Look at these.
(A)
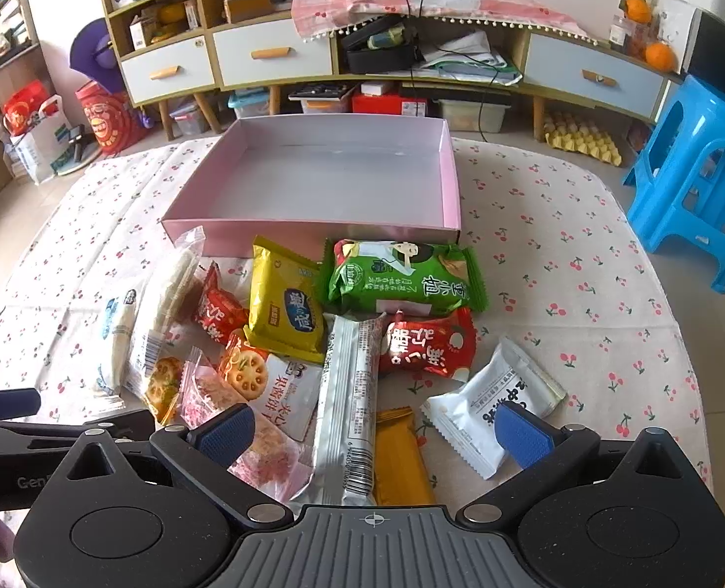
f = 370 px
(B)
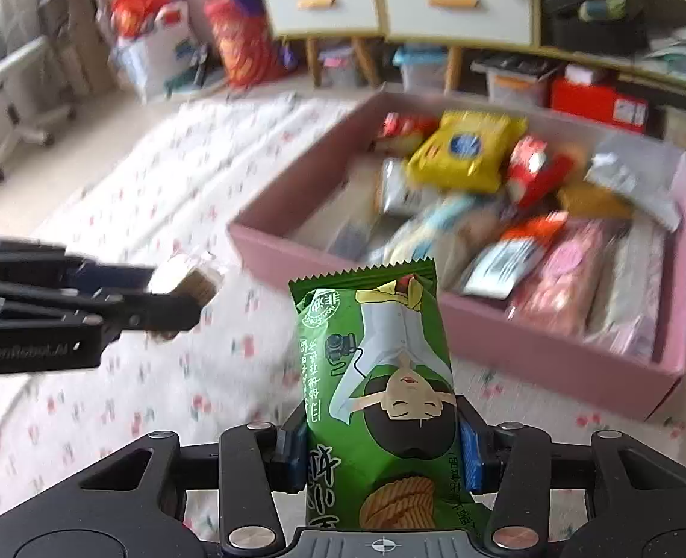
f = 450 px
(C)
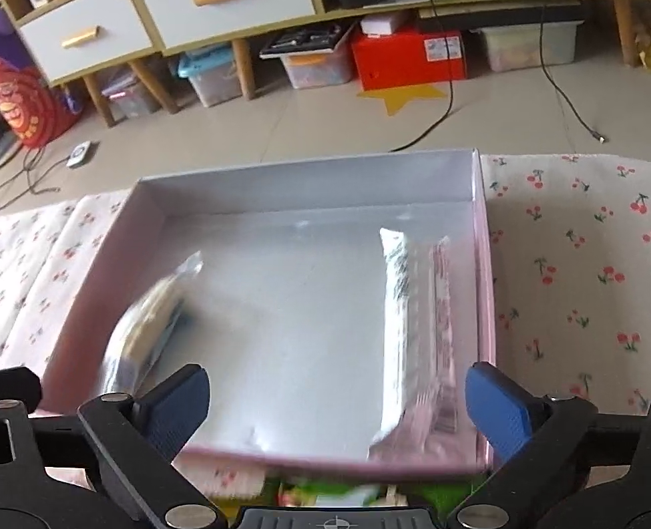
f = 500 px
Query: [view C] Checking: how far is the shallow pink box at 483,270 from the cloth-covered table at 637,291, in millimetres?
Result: 104mm
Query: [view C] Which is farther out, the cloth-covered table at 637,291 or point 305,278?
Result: Point 305,278
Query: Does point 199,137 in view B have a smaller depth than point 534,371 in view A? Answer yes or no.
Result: No
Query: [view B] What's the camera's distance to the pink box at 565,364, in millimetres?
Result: 177mm
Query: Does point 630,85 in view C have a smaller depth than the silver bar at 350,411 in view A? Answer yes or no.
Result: No
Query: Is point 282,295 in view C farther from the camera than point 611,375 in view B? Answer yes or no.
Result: Yes
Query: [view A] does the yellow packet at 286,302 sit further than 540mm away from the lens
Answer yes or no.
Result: No
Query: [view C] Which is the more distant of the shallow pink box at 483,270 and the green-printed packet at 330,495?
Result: The shallow pink box
